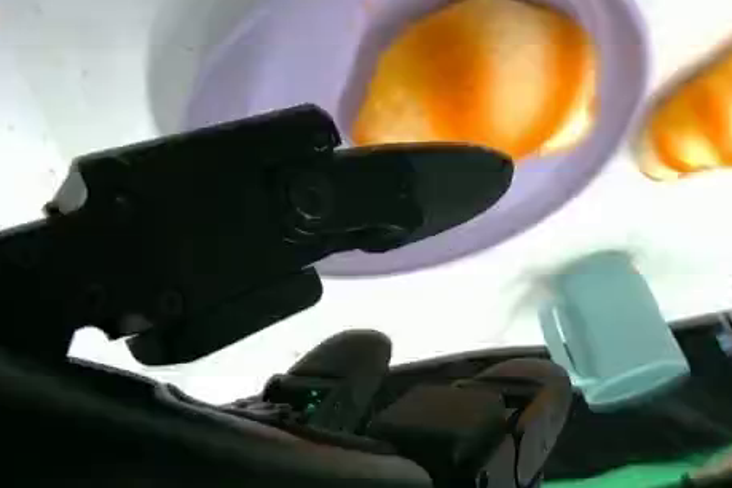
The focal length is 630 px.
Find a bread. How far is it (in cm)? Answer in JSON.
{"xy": [480, 74], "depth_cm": 23.4}
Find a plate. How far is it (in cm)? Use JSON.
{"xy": [243, 39], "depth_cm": 19.7}
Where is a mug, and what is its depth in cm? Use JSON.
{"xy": [611, 327], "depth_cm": 45.9}
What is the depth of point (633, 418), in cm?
96.3
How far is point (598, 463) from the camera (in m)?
0.930
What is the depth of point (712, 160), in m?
0.325
